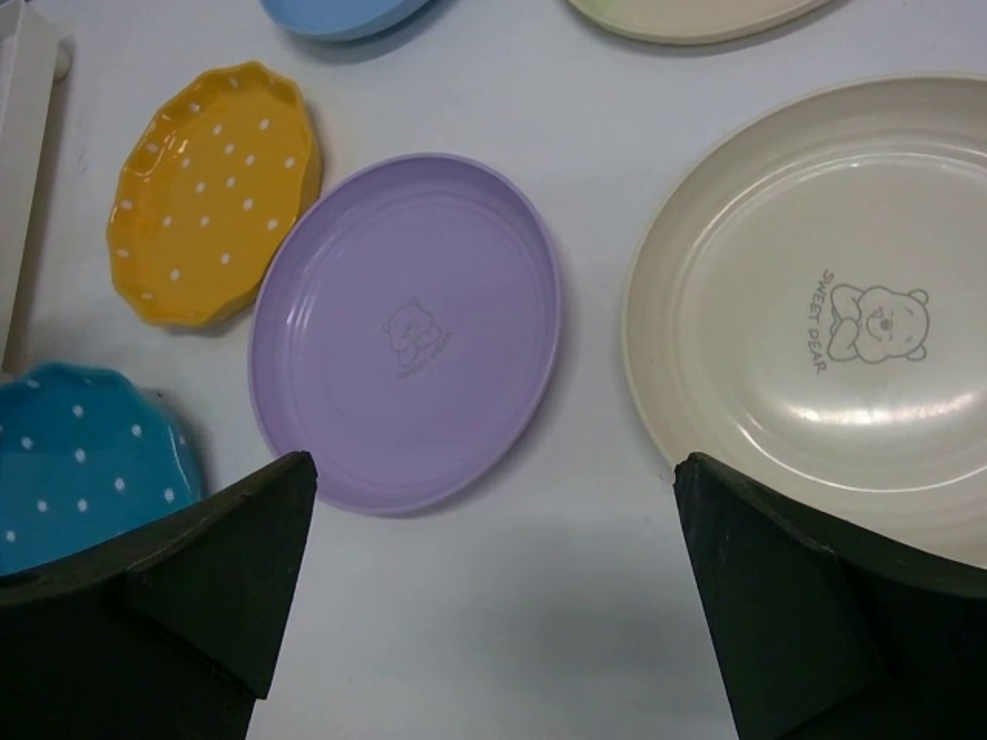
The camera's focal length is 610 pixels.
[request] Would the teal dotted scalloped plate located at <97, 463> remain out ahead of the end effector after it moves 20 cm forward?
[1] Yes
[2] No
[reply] [2]
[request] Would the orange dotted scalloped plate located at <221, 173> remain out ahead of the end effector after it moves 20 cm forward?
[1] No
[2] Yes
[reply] [2]
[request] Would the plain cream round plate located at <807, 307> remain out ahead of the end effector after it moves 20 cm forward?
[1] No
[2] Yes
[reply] [1]
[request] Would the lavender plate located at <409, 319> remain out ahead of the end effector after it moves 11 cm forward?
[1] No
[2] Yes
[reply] [2]
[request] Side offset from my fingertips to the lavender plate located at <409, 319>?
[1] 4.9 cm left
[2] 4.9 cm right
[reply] [1]
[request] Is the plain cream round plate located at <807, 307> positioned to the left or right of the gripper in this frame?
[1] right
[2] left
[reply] [1]
